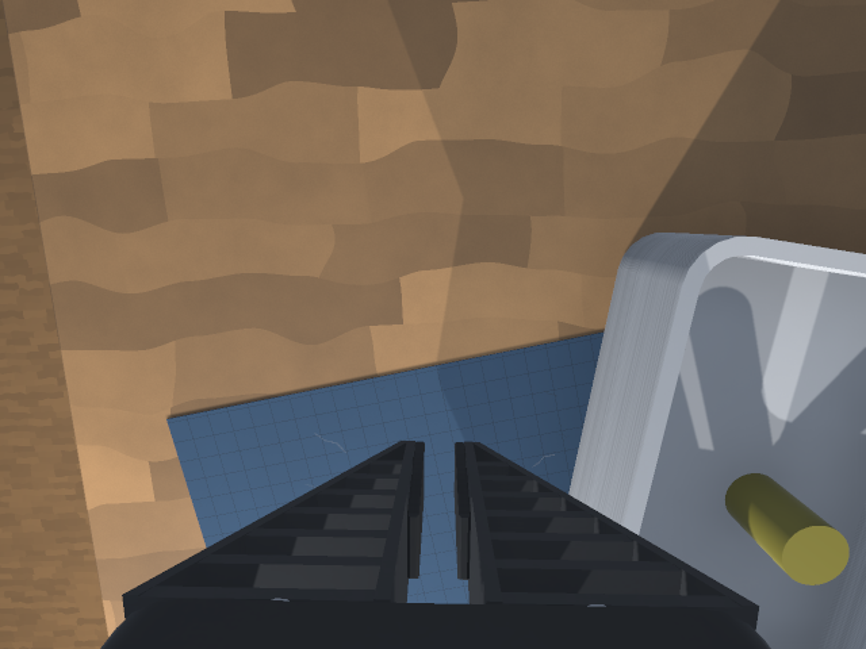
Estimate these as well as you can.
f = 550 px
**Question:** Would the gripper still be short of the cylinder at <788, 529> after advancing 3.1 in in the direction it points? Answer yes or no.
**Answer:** yes

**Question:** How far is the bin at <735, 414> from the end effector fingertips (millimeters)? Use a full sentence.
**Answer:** The gap from the gripper tips to the bin at <735, 414> is around 238 mm.

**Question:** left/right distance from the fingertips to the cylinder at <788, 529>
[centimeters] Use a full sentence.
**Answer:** For the fingers to line up with the cylinder at <788, 529>, the hand should shift 16.3 cm to the right.

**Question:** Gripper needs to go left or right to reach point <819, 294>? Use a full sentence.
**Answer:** In the photo, point <819, 294> is found to the right of the gripper.

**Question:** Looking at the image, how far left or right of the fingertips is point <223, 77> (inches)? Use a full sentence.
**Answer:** Relative to the jaws, the side-to-side position of point <223, 77> is 4.4 in to the left.

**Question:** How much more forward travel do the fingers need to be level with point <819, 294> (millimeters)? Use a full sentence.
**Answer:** Point <819, 294> lies ahead of the gripper tips, along the gripper axis, by 169 mm.

